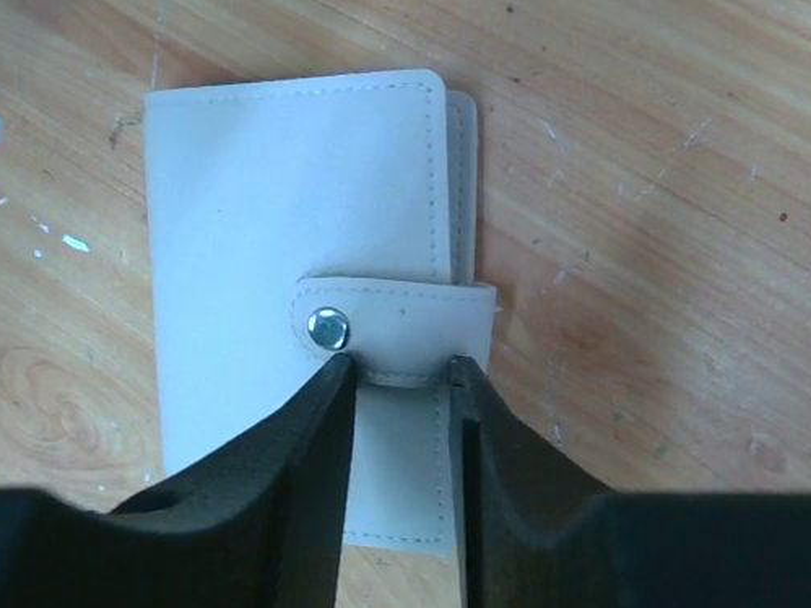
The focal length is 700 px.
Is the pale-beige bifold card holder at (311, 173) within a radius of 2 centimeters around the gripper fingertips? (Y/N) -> N.
